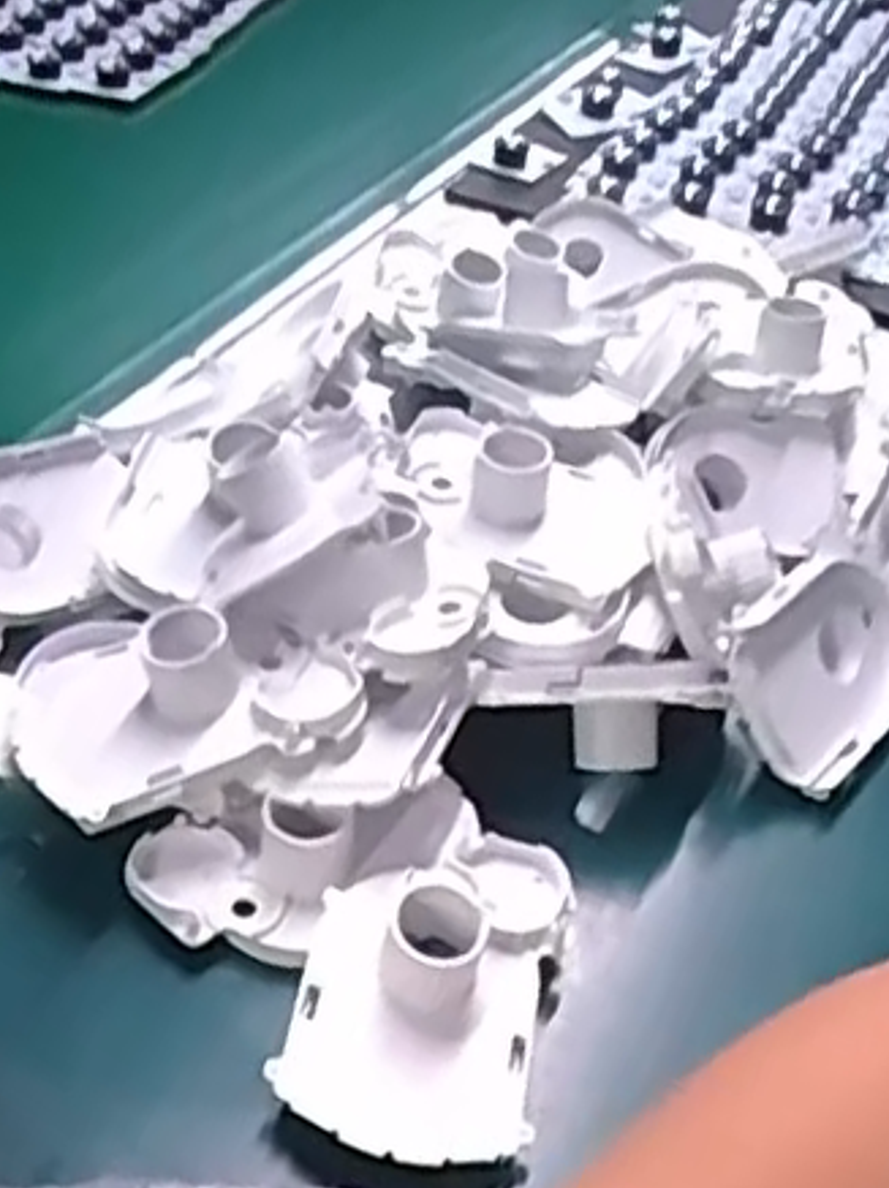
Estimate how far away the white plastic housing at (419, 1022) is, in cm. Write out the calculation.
Endpoints: (480, 834), (480, 1167)
Actual size ≈ 9.4 cm
Size in pixels = 1167 - 834 = 333 px
Focal length ≈ 1530 px
Depth = focal length × actual size / size in pixels = 1530 × 9.4 / 333 = 43.2 cm
